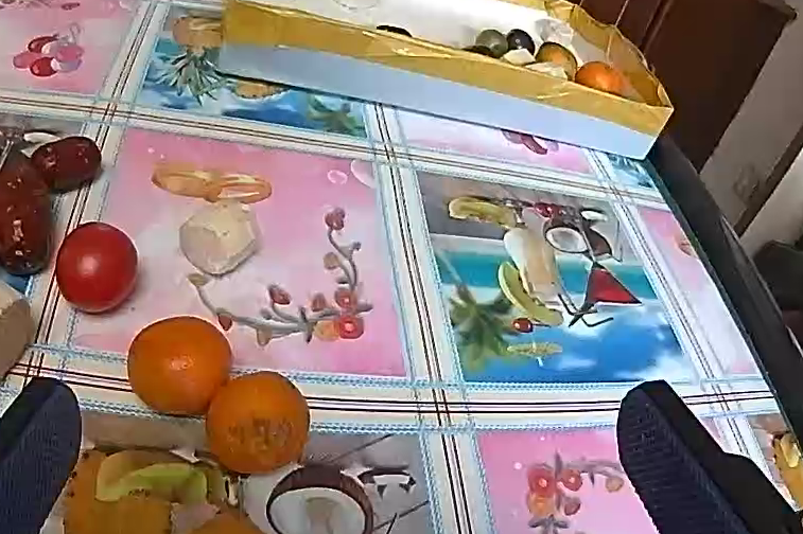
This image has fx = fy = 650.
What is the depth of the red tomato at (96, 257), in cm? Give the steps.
True span ~ 3.1 cm
Endpoints: (96, 221), (96, 312)
Apparent span = 312 - 221 = 91 px
Distance from the camera = focal length * true span / apparent span = 650 * 3.1 / 91 = 22.1 cm
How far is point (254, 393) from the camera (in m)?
0.18
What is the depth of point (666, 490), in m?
0.09
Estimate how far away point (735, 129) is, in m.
1.52
